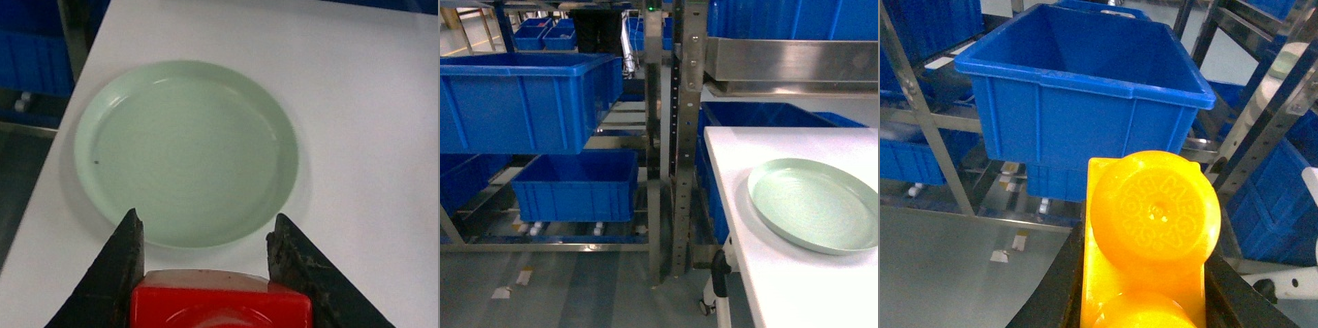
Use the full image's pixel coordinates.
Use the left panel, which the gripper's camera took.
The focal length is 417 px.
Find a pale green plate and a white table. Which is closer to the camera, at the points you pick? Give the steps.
Pale green plate: pixel (186, 153), depth ≈ 34.6 cm
White table: pixel (368, 102), depth ≈ 39.1 cm
Depths: 34.6 < 39.1
Closer to the camera: pale green plate
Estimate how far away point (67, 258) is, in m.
0.29
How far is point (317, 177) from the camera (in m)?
0.34
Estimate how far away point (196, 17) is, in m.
0.45
